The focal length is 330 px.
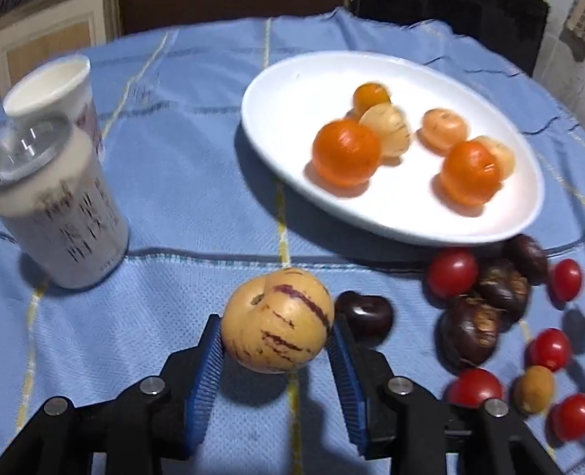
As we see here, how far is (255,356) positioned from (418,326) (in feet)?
0.36

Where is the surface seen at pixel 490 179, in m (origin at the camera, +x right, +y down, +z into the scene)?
(0.136, -0.040, 0.193)

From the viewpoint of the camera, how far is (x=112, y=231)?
16.5 cm

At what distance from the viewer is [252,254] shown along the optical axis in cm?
19.2

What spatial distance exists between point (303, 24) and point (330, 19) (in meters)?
0.06

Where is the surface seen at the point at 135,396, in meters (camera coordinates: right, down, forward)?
(-0.039, 0.040, 0.069)

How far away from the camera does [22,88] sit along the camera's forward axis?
0.17 m

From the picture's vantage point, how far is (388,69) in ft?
1.03

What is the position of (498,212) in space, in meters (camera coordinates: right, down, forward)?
(0.158, -0.020, 0.217)

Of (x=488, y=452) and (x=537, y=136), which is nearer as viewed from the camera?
(x=488, y=452)

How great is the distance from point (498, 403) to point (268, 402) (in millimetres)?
109

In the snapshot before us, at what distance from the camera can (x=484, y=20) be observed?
1.43 metres

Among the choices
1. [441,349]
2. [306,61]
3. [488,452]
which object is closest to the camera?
[488,452]

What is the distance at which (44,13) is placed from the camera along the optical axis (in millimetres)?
718

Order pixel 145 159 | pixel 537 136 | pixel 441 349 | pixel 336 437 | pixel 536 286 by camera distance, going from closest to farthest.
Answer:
1. pixel 336 437
2. pixel 441 349
3. pixel 536 286
4. pixel 145 159
5. pixel 537 136

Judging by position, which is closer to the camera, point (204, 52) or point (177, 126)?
point (177, 126)

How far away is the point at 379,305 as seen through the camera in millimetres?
151

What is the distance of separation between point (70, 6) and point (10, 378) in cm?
125.9

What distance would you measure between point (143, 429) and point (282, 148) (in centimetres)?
21.0

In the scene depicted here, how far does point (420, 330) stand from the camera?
0.17 meters

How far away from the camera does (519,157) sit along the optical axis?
0.24 metres

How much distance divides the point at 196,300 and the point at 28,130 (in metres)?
0.13
